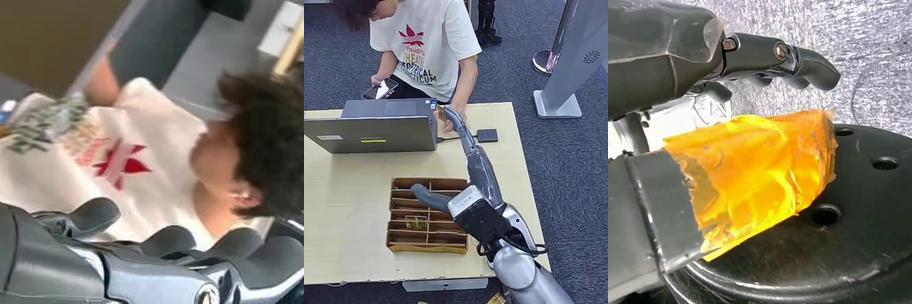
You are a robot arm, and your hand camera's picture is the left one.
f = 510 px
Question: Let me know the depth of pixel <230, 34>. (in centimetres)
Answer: 323 centimetres

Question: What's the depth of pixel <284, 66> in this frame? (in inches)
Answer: 114 inches

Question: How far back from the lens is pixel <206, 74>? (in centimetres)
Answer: 321 centimetres

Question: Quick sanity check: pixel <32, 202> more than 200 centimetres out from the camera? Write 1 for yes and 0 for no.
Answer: 0

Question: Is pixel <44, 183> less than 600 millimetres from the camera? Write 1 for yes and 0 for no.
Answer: 0

